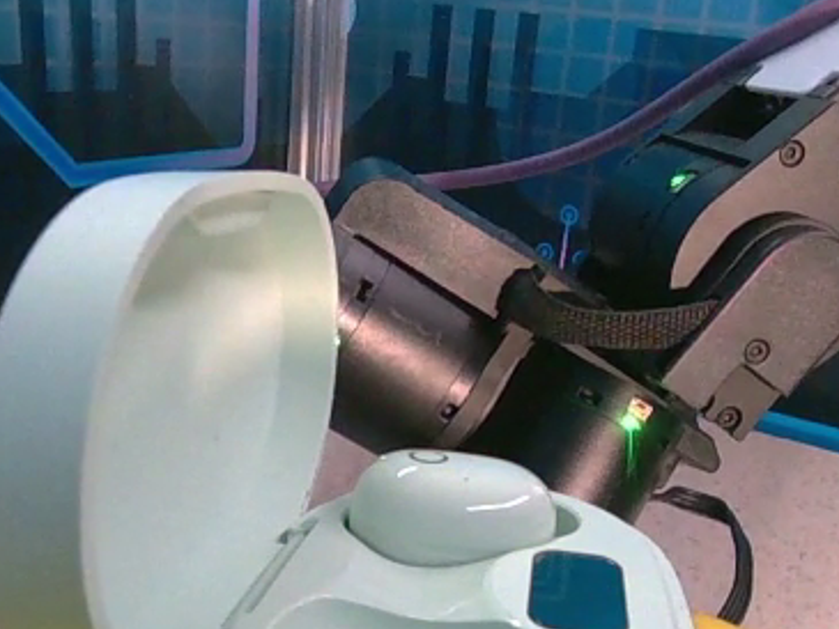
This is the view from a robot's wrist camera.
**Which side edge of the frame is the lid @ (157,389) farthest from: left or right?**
right

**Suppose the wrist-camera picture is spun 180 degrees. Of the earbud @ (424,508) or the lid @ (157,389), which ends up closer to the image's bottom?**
the lid

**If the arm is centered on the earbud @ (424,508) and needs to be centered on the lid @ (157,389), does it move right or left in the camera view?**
left

